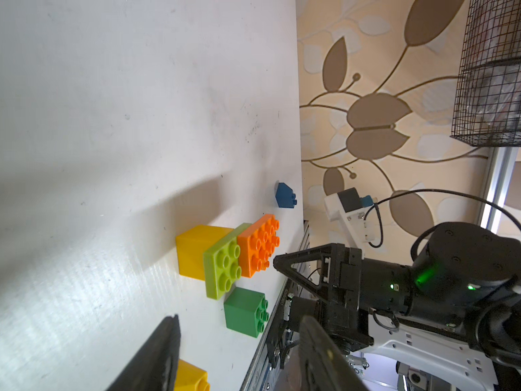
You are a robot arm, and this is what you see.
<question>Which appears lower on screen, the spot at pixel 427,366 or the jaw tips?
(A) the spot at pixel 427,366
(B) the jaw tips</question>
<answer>(A)</answer>
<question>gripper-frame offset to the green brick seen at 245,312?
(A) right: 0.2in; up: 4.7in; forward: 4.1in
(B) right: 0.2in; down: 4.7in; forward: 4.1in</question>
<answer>(B)</answer>
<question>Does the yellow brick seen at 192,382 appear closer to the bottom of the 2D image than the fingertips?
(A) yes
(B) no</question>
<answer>(A)</answer>
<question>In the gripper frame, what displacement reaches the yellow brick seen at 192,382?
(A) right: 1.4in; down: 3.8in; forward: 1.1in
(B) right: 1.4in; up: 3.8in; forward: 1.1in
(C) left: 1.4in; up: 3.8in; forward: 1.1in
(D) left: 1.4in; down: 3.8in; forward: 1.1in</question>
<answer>(D)</answer>
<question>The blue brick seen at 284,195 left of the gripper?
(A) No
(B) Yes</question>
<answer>(A)</answer>
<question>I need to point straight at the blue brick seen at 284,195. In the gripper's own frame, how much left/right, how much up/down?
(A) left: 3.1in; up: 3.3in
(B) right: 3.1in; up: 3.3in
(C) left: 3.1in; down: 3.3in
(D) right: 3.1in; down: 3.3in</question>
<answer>(D)</answer>
